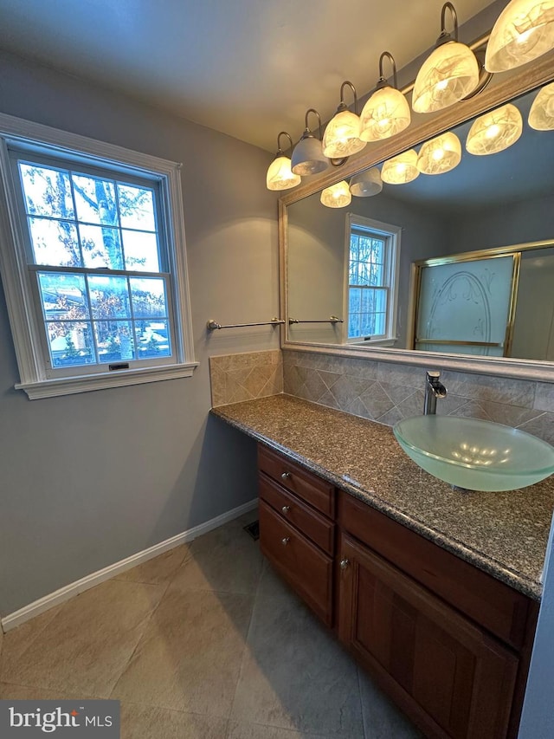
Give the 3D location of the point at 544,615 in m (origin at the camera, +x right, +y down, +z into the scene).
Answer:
(0.49, 0.45, 0.54)

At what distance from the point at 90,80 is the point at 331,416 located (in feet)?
6.50

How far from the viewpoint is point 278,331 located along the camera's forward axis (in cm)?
211

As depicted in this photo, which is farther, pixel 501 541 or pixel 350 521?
pixel 350 521

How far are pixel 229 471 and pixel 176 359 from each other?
0.88m

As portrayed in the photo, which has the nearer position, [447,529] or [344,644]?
[447,529]

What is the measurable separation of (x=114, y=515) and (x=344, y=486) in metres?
1.37

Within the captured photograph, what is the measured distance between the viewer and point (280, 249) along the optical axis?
200 cm

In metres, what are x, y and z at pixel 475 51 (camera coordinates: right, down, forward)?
(0.68, -1.08, 0.99)

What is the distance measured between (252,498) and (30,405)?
4.97 feet

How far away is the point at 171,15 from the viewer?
1.03 m

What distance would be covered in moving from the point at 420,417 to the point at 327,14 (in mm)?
1546

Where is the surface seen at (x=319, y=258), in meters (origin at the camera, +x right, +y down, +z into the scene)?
(0.28, -0.73, 1.92)

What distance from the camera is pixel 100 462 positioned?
5.09 feet

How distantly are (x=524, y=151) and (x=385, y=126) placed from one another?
0.50 metres

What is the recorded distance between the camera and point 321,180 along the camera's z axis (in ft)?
5.49

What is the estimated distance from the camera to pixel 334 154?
1227 mm

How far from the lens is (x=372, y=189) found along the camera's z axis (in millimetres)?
1494

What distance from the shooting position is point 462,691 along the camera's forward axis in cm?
79

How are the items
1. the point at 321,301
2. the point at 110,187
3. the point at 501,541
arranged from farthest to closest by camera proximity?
the point at 321,301, the point at 110,187, the point at 501,541

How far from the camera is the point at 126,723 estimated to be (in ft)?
3.44

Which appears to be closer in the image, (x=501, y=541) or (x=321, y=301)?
(x=501, y=541)

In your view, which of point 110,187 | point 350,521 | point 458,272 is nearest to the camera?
point 350,521
